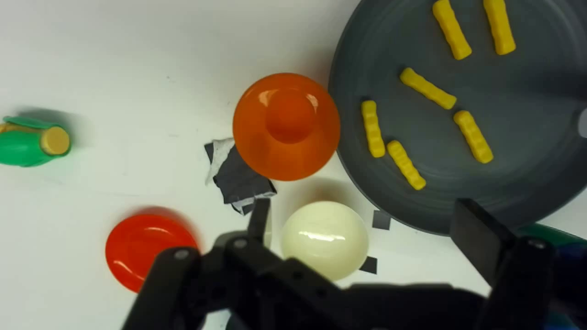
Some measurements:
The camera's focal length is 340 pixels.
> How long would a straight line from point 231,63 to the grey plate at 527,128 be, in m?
0.275
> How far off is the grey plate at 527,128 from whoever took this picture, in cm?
30.6
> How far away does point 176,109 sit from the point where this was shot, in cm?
31.8
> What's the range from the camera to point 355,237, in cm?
30.7
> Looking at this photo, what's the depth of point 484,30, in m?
0.290
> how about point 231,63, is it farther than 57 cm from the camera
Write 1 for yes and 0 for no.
0
